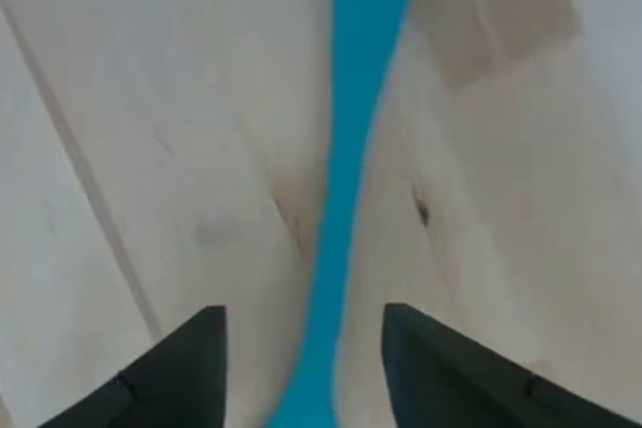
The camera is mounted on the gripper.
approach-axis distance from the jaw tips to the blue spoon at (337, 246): 4 cm
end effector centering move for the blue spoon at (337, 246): Right 1 cm, then up 0 cm
